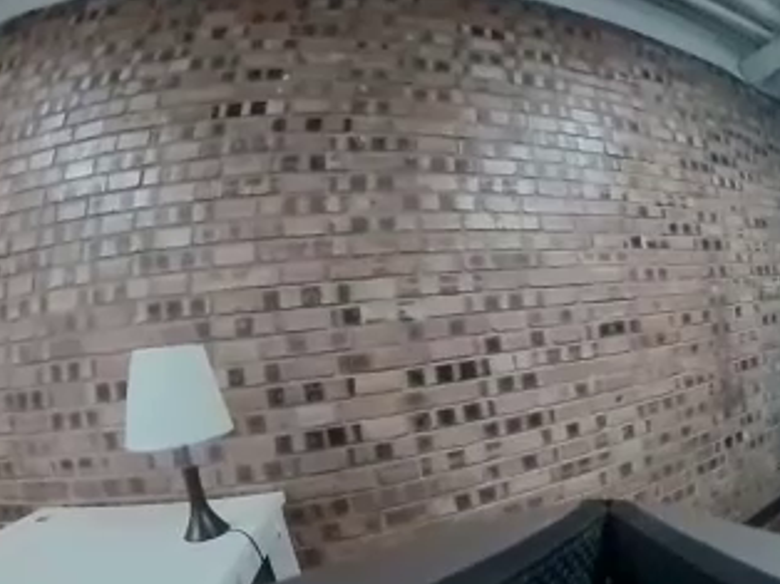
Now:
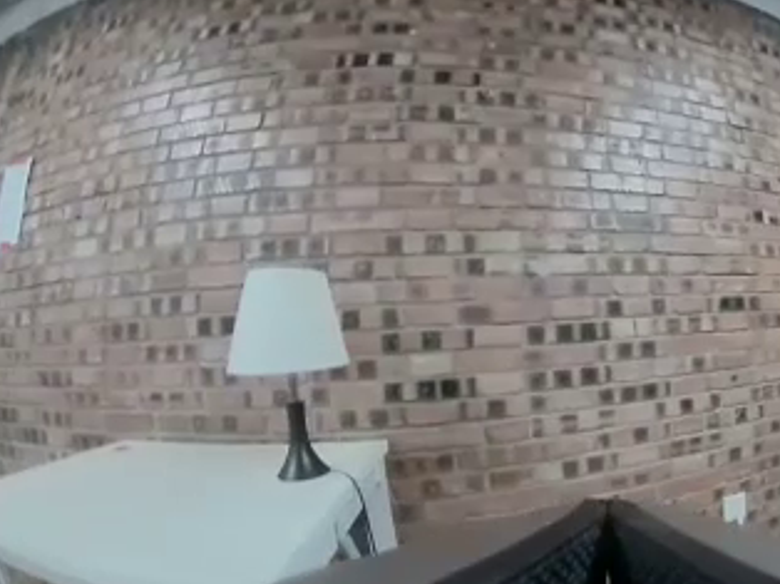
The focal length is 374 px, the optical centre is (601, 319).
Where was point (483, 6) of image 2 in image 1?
[357, 46]
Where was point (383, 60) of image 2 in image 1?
[256, 109]
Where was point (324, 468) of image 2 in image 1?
[224, 526]
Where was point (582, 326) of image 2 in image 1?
[462, 365]
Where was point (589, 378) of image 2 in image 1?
[473, 414]
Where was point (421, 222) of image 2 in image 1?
[296, 275]
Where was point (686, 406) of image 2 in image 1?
[572, 430]
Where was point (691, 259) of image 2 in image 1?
[569, 290]
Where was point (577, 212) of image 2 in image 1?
[451, 254]
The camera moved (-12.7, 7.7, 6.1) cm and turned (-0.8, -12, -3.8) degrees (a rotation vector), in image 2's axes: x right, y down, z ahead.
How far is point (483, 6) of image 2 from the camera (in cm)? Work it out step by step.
Same point in image 1: (357, 46)
Lens distortion: too large to triangulate
Depth ≈ 93.8 cm
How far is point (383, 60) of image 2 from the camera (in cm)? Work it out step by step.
Same point in image 1: (256, 109)
Lens distortion: too large to triangulate
Depth ≈ 84.0 cm
